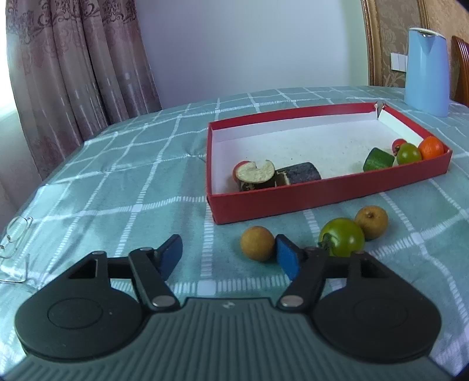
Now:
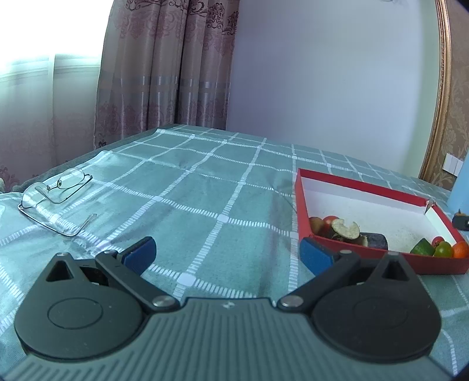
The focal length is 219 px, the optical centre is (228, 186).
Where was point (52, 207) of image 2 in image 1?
[10, 262]
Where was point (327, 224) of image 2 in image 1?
[235, 174]
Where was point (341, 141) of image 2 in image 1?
[277, 75]
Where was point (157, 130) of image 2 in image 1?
[85, 143]
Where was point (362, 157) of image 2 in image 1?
[304, 84]
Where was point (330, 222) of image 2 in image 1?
[236, 170]
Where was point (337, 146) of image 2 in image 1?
[275, 83]
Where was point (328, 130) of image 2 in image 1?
[260, 71]
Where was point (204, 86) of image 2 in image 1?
[124, 78]
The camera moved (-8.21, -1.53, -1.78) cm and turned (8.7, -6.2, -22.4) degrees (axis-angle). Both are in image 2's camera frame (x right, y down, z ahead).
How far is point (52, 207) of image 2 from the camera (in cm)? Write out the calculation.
In image 1: (10, 262)
Lens distortion: too large to triangulate
Depth by eye: about 21.3 cm
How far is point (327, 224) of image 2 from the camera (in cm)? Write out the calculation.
In image 1: (235, 174)
Lens distortion: too large to triangulate
Depth by eye: about 21.9 cm
